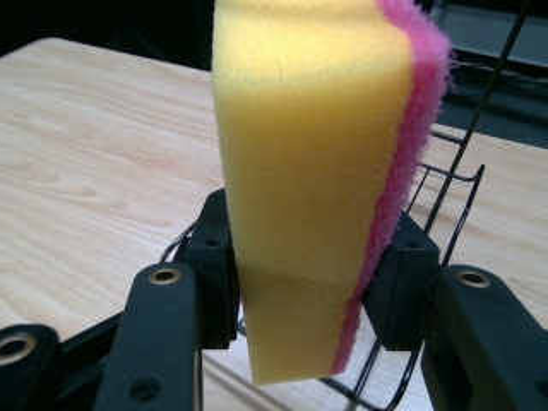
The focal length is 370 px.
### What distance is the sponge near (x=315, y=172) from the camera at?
5.8 cm.

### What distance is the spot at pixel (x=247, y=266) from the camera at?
7.3 cm.

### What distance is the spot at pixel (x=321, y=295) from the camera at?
7.9 cm.

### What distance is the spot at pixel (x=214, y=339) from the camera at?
8.2 cm.

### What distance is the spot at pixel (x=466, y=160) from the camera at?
35.4 cm.

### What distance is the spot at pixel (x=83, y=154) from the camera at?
37.2 cm.

